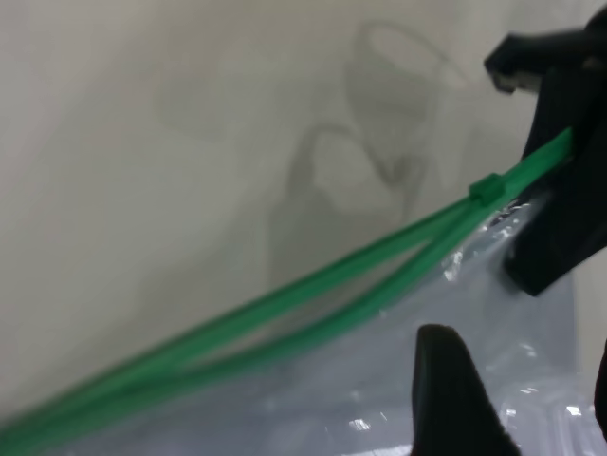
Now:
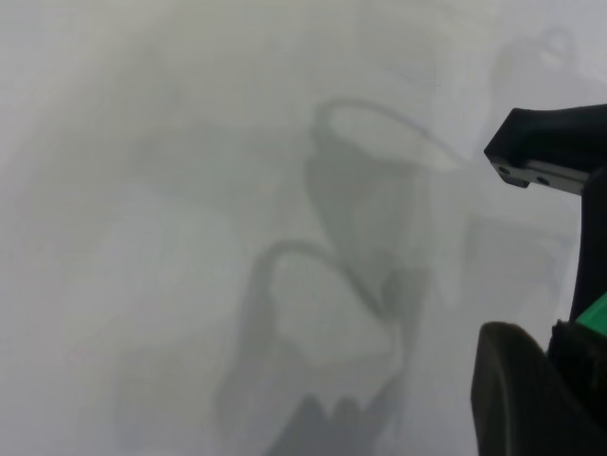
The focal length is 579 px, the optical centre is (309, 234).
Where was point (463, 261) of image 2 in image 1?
[459, 156]
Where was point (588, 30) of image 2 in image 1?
out of view
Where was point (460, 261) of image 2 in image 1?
[456, 156]
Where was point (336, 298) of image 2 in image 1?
[359, 167]
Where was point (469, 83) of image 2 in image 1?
[486, 21]
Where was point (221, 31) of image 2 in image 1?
out of view
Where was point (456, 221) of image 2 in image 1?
[458, 127]
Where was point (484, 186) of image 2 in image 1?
[484, 104]
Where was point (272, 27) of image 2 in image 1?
out of view
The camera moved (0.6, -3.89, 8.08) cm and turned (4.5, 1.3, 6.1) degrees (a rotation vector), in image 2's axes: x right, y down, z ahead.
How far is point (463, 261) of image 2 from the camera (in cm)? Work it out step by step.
In image 1: (459, 156)
Lens distortion: small
Corrected for the turn = (459, 156) rotated by (-4.5, -1.3, -6.1) degrees = (437, 188)
Parallax in y = 188 - 261 = -73 px
Pixels from centre = 188 - 234 = -46 px
Depth = (focal length × move down - pixels from centre × move ahead) / parallax = (579 × (-3.89) - (-46) × 8.08) / (-73) = (-2252.31 - (-371.68)) / (-73) = -1880.63 / (-73) = 25.8 cm
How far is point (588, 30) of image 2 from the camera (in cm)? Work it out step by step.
In image 1: out of view, so can't triangulate
Depth ≈ 38.7 cm
